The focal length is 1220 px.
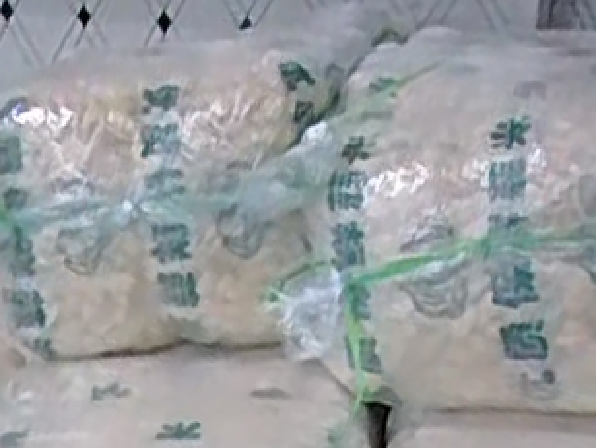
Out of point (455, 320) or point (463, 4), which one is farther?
point (463, 4)

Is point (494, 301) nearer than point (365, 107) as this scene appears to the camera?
Yes

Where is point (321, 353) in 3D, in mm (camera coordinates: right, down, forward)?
(16, 89, 830)

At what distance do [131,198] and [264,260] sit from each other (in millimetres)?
101

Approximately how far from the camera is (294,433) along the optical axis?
0.763m

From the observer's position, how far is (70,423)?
2.683ft

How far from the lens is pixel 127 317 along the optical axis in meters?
0.879

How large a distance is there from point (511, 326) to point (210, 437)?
20.1 cm

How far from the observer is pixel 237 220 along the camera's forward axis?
0.840 m

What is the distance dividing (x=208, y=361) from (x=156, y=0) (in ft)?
2.787

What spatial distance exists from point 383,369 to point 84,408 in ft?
0.678

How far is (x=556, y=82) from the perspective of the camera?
33.77 inches

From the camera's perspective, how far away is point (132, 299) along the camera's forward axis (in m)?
0.873

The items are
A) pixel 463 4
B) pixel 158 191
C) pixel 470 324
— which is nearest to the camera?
pixel 470 324

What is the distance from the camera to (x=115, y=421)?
0.813 m

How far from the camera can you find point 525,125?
0.790 m

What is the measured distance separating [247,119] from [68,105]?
13.0 centimetres

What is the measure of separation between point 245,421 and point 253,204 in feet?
0.485

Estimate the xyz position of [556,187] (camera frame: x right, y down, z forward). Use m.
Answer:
(0.159, -0.023, 0.743)

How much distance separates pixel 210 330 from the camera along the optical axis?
88.3 cm

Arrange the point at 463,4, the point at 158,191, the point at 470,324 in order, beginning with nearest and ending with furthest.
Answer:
the point at 470,324
the point at 158,191
the point at 463,4

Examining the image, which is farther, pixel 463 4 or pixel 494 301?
pixel 463 4

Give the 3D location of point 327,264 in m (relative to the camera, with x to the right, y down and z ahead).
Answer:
(0.019, 0.027, 0.799)
